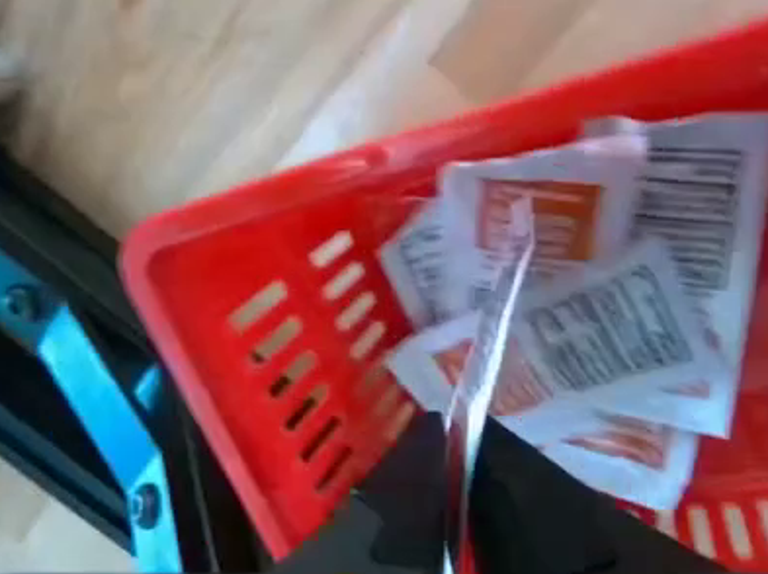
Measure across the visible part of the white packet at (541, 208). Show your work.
Physical size ≈ 2.3 cm
Edge pixels: (532, 153), (553, 274)
Size in pixels = sqrt((553 - 532)^2 + (274 - 153)^2) = 123 px
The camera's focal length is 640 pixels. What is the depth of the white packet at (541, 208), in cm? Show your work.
Depth = focal length * physical size / size in pixels = 640 * 2.3 / 123 = 12.0 cm
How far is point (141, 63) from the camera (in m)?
0.135
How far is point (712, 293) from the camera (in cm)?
11.1
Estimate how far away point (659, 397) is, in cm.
12.6
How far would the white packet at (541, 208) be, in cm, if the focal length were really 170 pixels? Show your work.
Depth = focal length * physical size / size in pixels = 170 * 2.3 / 123 = 3.2 cm
